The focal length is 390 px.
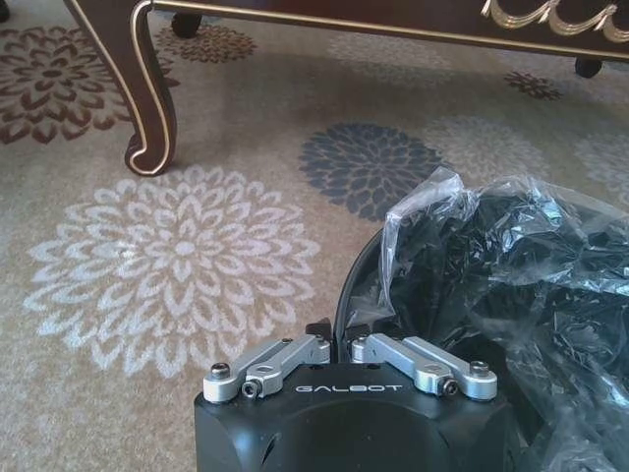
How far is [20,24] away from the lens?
109.6 centimetres

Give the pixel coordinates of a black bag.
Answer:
(501, 276)

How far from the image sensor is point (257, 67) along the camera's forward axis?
3.762 feet

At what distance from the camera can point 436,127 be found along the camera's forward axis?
3.492ft

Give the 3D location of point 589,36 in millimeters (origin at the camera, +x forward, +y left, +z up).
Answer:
(673, -476, 359)

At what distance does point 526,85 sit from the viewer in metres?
1.376

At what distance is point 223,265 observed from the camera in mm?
639

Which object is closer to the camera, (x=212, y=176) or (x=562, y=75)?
(x=212, y=176)

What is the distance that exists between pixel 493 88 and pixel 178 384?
1339 mm

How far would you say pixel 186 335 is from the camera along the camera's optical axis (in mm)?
547

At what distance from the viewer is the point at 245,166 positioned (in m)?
0.824

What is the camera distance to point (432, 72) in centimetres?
132.6

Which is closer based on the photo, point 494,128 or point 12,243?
point 12,243

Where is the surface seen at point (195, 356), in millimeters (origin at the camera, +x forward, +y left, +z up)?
(529, 166, -157)

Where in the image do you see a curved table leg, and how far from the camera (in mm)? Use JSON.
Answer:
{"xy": [148, 88], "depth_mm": 634}

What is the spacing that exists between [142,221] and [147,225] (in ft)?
0.043

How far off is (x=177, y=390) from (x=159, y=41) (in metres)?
1.086

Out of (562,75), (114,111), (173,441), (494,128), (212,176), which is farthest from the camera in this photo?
(562,75)

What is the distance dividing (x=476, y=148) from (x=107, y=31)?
2.819 feet
